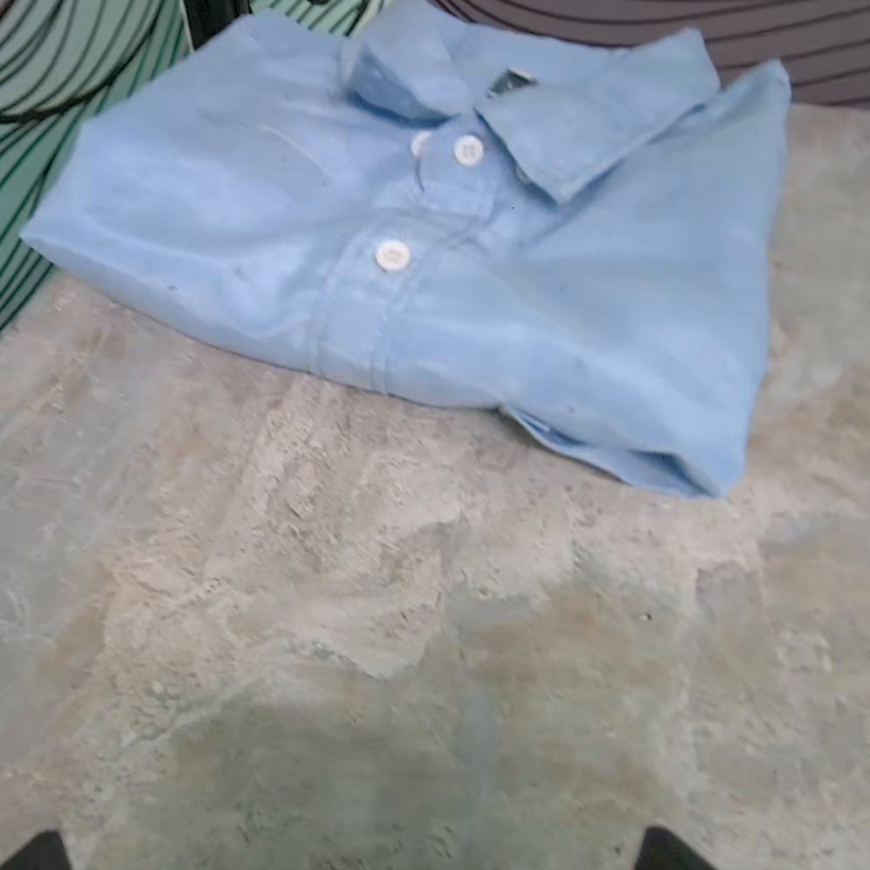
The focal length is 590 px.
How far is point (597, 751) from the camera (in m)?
0.15
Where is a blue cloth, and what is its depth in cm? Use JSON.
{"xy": [546, 279], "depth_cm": 19.8}
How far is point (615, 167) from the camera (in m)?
0.22
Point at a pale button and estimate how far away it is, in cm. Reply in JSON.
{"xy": [394, 254], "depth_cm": 19.6}
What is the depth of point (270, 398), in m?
0.22
